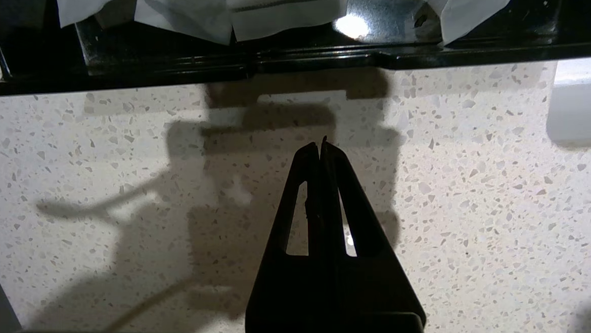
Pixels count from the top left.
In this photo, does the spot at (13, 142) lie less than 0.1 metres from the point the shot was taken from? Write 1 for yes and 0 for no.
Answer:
0
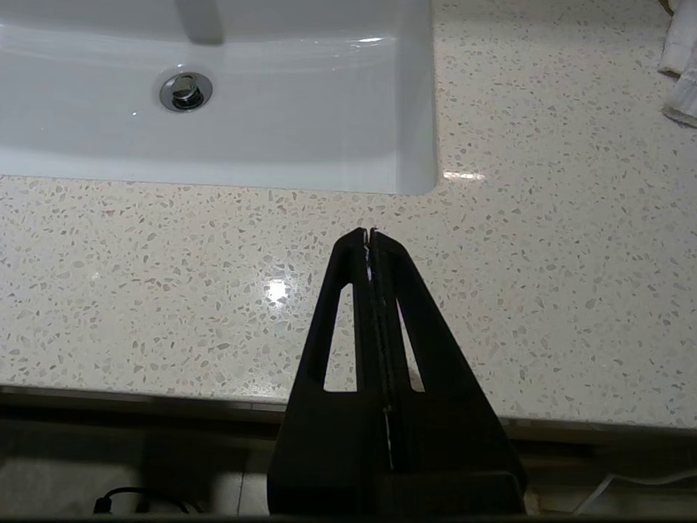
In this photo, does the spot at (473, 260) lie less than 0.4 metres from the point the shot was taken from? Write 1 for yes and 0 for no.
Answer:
1
